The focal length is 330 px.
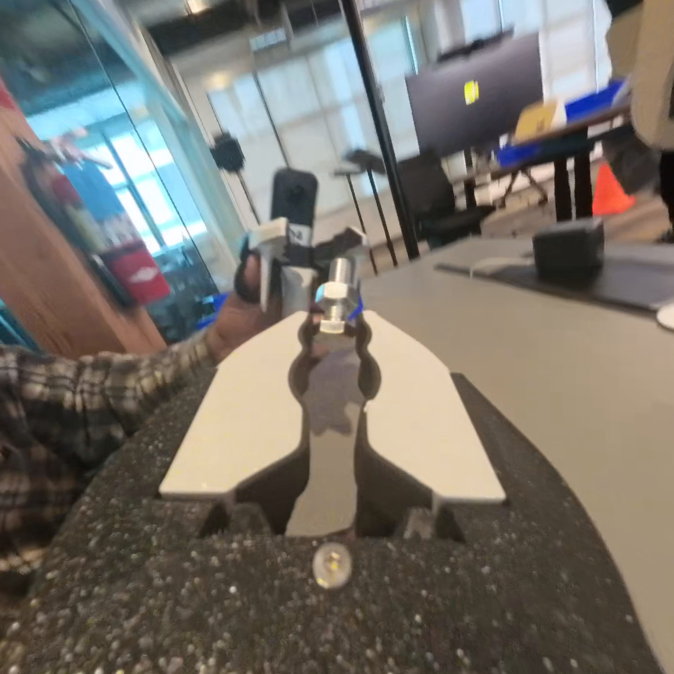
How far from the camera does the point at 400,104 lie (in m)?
4.860

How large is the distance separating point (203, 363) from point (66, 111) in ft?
15.721

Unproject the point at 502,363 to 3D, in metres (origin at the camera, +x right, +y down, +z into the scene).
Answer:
(0.169, 0.028, 0.332)

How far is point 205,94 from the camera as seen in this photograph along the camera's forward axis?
437.7cm

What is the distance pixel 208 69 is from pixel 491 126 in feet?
11.875

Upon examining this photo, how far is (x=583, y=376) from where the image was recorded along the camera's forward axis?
0.279 meters

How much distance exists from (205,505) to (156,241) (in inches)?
207.22

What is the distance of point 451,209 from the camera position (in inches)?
107.90

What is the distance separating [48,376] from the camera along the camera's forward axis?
0.370 metres

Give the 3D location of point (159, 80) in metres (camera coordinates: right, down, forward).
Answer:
(-1.596, -2.305, 2.945)

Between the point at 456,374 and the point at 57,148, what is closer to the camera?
the point at 456,374

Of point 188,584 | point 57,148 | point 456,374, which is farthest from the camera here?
point 57,148

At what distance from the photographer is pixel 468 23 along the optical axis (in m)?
4.537

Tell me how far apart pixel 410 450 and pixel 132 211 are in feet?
17.539

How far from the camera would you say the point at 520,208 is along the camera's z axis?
4.450m

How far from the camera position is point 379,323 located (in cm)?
11.8

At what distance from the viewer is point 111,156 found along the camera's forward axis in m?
4.142

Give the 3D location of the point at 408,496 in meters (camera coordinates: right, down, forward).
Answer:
(0.014, 0.032, 0.065)

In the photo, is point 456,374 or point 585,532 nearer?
point 585,532

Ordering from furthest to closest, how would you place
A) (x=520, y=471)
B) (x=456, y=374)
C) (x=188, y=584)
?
(x=456, y=374)
(x=520, y=471)
(x=188, y=584)

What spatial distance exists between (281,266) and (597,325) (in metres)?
0.322

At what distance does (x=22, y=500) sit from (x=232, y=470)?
38.6 cm
